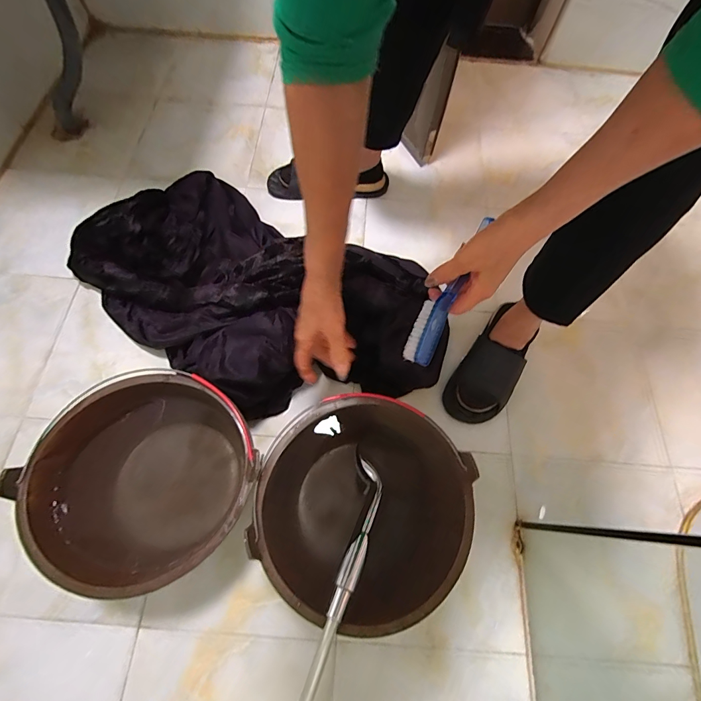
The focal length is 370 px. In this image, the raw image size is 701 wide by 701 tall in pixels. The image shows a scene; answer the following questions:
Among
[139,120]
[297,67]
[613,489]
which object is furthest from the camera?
[139,120]

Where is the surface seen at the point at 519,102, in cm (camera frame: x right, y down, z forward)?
(48.9, -71.7, 108.2)

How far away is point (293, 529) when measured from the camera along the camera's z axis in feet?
1.883

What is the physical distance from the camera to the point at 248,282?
26.02 inches

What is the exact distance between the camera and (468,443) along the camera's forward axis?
2.280 feet

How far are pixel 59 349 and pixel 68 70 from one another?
67.2 cm

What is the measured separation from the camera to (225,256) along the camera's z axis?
793 millimetres

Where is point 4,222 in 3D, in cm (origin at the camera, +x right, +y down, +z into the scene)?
(-76.3, -28.1, 82.5)

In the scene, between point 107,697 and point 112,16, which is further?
point 112,16

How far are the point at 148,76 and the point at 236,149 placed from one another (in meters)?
0.417

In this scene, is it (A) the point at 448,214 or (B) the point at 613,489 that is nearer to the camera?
(B) the point at 613,489

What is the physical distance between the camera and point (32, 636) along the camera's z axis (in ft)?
1.784

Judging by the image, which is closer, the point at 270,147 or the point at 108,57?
the point at 270,147

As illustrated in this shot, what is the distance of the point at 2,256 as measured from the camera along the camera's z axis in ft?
2.611

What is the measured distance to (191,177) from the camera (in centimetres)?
88.1

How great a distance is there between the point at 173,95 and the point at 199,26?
24.7 centimetres

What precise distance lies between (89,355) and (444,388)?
69.8 centimetres

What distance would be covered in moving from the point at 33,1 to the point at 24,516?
1082 mm

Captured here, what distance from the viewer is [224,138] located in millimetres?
988

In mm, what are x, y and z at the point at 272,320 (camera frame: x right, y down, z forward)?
(-127, -49, 610)

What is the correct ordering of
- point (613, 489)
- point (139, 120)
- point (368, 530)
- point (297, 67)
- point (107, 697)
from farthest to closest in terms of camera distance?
point (139, 120) > point (613, 489) > point (107, 697) > point (368, 530) > point (297, 67)

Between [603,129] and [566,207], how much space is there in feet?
0.240

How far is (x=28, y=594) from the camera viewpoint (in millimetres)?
569
